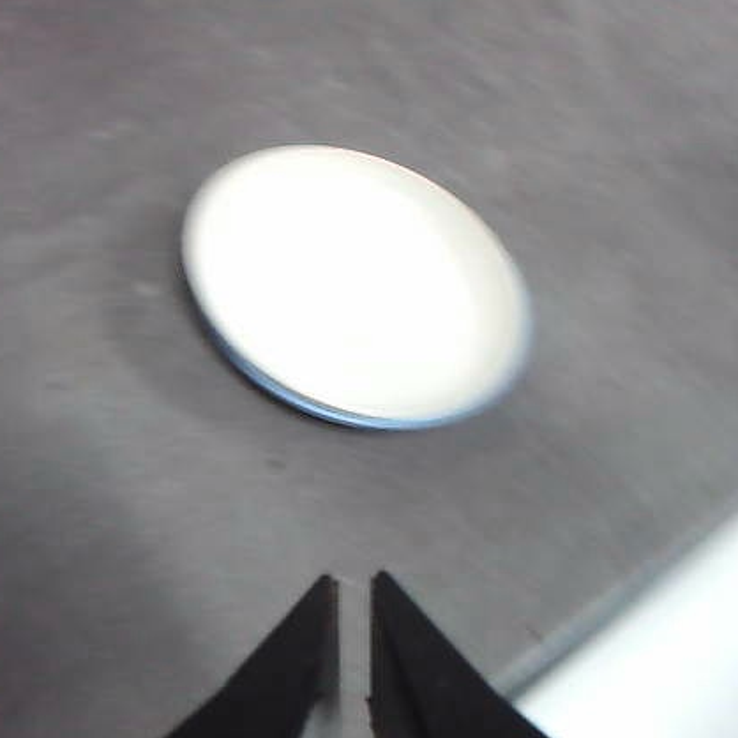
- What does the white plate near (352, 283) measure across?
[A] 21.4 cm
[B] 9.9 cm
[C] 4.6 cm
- A
